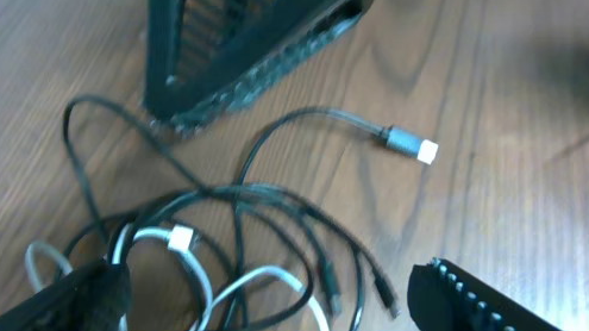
The axial distance from the jaws to the small plug at 400,139 is 8 inches.
Compared with the fingertips, the small plug at 400,139 sits off to the side by 4 inches right.
